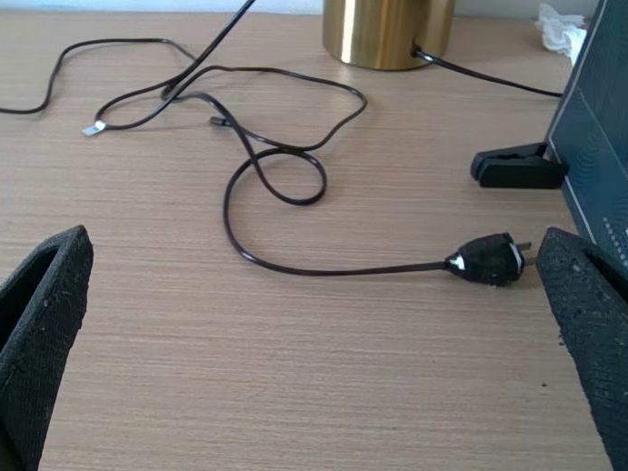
How wide do my fingers need to spread to hold the black plug at 487,260?
A) 66 mm B) 110 mm C) 184 mm D) 40 mm
D)

